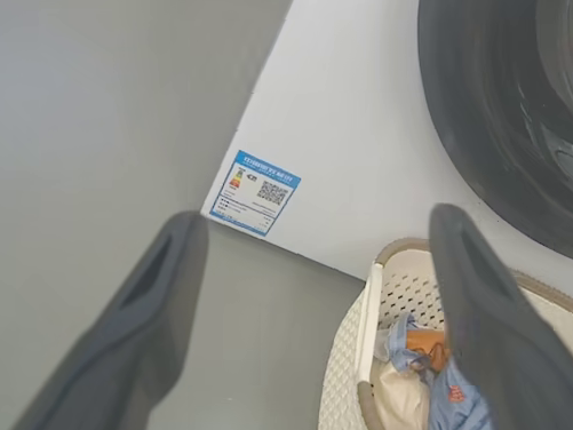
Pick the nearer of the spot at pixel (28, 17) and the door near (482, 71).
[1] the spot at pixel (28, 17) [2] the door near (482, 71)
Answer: 2
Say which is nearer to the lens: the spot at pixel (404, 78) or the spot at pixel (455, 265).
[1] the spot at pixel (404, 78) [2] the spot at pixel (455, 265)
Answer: 2
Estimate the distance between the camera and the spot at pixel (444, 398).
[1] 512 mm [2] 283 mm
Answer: 1
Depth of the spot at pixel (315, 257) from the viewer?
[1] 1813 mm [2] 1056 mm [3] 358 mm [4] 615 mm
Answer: 4
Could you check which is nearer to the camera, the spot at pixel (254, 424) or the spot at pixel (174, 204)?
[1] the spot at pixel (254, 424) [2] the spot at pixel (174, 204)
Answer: 1
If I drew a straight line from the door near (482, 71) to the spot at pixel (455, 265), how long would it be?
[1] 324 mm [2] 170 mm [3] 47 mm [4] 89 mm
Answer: 1
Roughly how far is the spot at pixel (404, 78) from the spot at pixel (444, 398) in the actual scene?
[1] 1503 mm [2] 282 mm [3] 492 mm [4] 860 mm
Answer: 2
